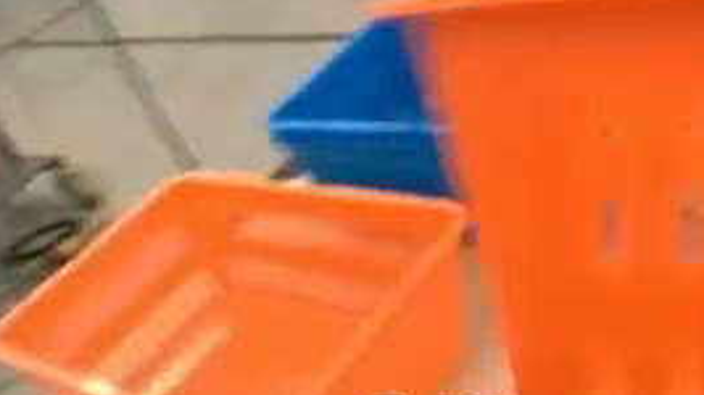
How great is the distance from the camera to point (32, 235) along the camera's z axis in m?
2.862

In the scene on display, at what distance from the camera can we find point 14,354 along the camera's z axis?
0.304 meters

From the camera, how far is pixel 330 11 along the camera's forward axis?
3.677m

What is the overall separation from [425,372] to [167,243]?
13.7 cm

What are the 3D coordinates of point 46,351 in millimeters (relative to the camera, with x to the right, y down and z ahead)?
(-119, 60, 326)

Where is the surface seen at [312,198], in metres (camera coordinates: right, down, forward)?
(-0.015, 0.001, 0.320)

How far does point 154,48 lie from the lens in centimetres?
411.8

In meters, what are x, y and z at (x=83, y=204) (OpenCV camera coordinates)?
(-0.931, 0.028, 2.967)

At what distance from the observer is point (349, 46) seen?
16.28 inches

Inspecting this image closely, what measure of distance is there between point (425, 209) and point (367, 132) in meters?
0.068

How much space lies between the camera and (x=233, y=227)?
361 millimetres

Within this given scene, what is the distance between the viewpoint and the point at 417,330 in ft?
0.910

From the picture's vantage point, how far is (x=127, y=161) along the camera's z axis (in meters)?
3.175

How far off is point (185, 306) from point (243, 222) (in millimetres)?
51

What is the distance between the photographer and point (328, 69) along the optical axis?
1.312 feet
